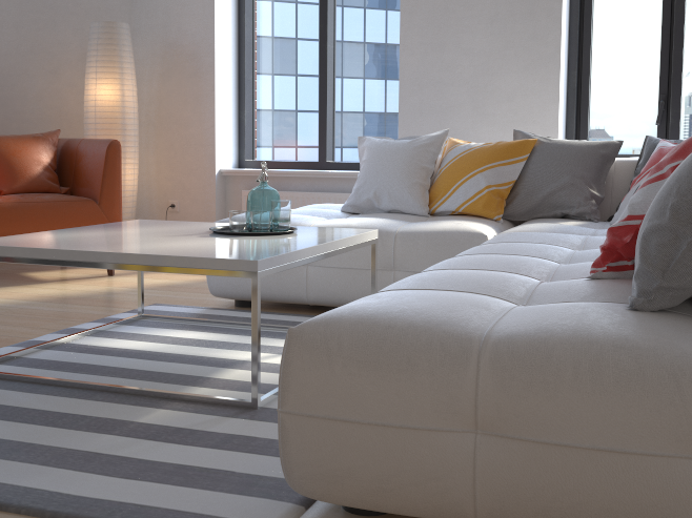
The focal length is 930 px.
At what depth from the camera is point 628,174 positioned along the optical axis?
455 cm

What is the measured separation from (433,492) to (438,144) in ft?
10.2

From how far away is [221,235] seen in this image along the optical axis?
11.0 ft

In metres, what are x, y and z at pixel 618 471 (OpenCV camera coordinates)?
(0.49, 0.38, 1.68)

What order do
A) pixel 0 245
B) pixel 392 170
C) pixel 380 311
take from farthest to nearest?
pixel 392 170 > pixel 0 245 > pixel 380 311

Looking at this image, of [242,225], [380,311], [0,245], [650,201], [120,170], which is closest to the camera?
[380,311]

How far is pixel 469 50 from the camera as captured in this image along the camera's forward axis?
567cm

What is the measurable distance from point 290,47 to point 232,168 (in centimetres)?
95

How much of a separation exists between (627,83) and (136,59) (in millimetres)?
3312

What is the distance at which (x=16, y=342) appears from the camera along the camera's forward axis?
3639 millimetres

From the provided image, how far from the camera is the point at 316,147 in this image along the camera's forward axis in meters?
6.59

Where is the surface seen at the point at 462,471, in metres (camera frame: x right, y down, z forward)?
(0.22, 0.41, 1.79)

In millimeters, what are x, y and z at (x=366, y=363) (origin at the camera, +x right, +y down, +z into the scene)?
(40, 203, 1829)

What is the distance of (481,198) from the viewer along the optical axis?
4.44m

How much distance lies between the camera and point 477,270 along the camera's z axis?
2.64 m

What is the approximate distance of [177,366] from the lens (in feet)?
10.5

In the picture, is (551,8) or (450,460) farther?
(551,8)

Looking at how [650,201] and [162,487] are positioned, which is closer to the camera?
[162,487]

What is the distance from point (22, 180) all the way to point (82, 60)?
139cm

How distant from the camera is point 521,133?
4.68m

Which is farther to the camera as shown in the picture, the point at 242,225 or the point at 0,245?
the point at 242,225

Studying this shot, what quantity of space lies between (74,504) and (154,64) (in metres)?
4.89

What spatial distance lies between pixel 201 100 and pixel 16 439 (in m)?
4.23
